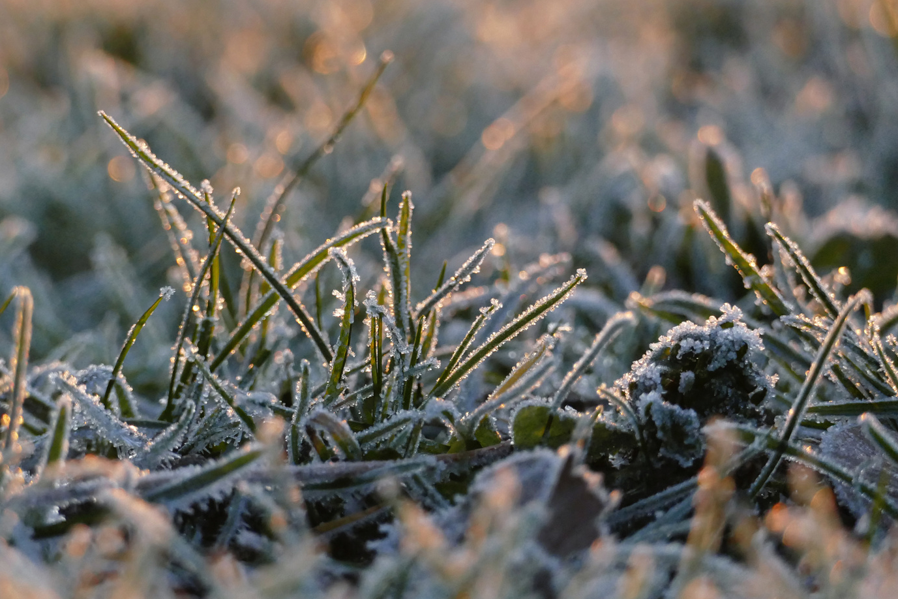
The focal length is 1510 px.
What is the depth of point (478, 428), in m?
0.27
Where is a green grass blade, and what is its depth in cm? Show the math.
Location: (228, 231)
Edges: (102, 113), (333, 355)
Size in pixels = √((333 - 102)² + (355 - 113)²) = 335 px
Real size ≈ 6.0 cm
Depth = focal length × real size / size in pixels = 1510 × 6.0 / 335 = 27.0 cm
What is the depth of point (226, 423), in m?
0.28
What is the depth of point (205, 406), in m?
0.28
